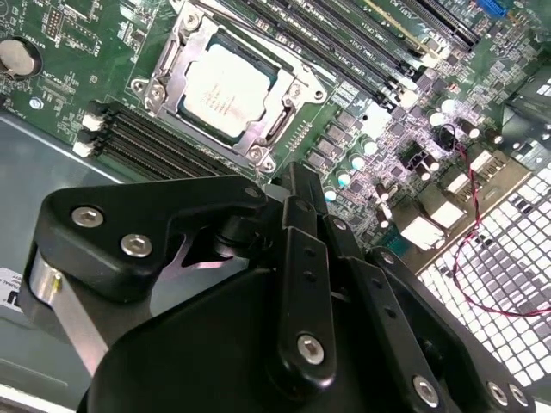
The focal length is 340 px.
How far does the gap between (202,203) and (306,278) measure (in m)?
0.036

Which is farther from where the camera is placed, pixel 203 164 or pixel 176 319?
pixel 203 164

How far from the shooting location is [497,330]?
0.161 metres

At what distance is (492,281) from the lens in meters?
0.176

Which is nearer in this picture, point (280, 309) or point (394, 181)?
point (280, 309)

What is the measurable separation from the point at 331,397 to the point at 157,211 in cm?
5.8

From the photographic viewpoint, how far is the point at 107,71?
0.206 m

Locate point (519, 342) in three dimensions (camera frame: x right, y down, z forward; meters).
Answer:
(0.109, 0.062, 0.149)

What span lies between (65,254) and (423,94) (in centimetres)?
20.1

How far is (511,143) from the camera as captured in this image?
0.204 meters

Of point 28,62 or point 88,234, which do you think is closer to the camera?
point 88,234

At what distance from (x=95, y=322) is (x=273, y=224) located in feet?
0.204

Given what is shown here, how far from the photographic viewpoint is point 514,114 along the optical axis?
0.205 m

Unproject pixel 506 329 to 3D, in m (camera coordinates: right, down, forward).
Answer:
(0.108, 0.059, 0.157)

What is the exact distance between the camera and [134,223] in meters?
0.079

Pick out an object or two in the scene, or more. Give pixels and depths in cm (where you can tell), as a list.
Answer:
- cpu [225, 86]: 19.9 cm
- green motherboard [78, 35]: 19.7 cm
- thin red wire [455, 266]

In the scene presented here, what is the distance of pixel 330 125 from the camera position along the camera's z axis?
0.213m

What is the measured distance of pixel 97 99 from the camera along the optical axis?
21.5cm
